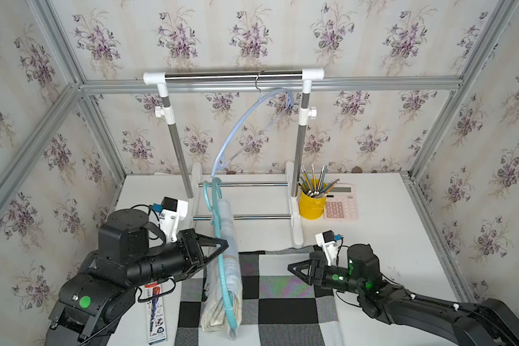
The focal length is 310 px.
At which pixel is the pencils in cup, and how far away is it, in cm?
(312, 186), 106.5 cm
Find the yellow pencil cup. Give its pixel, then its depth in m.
(309, 207), 1.037 m
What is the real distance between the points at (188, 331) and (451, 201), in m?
0.965
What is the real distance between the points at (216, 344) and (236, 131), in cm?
56.0
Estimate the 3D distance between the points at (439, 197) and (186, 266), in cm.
101.1
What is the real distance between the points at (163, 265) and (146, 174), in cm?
84.3
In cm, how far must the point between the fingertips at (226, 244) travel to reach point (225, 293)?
9.1
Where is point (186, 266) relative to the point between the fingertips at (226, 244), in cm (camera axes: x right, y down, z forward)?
-5.9, 2.5, -8.2
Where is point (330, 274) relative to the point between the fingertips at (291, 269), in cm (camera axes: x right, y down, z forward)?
8.7, -0.4, -7.6
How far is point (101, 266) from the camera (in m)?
0.443
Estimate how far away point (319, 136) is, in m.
1.159
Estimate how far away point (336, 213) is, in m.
1.093
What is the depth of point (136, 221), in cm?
44.4
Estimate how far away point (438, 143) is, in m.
1.132
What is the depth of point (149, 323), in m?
0.842
